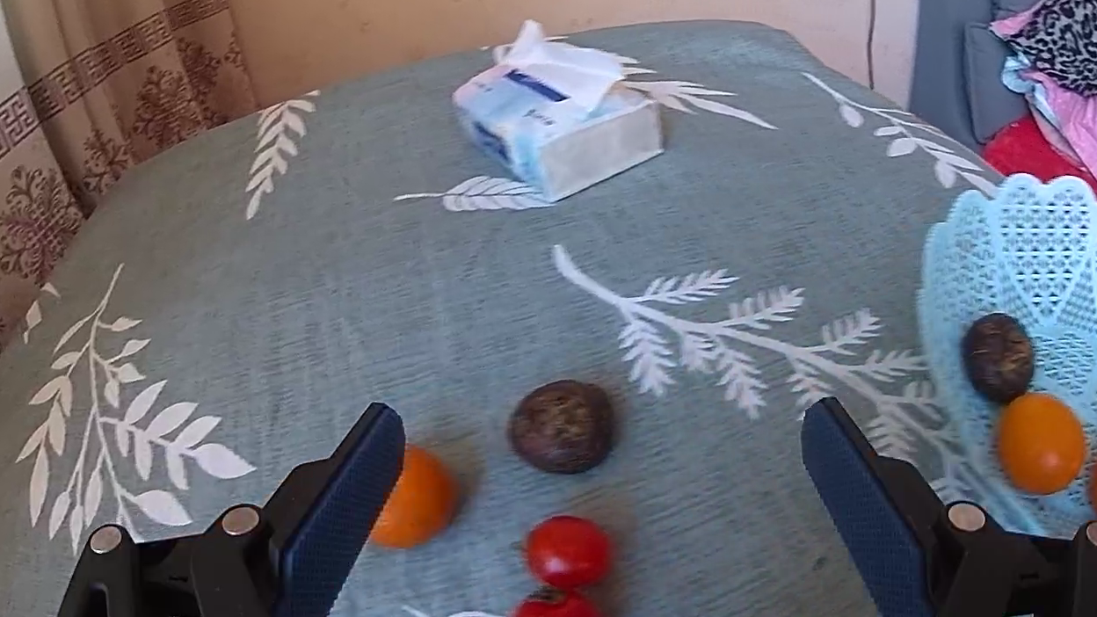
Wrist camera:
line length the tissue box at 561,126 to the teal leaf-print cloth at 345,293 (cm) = 15.8
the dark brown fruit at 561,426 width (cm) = 4.3
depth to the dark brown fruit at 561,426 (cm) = 19.1
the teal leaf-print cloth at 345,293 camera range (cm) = 28.2
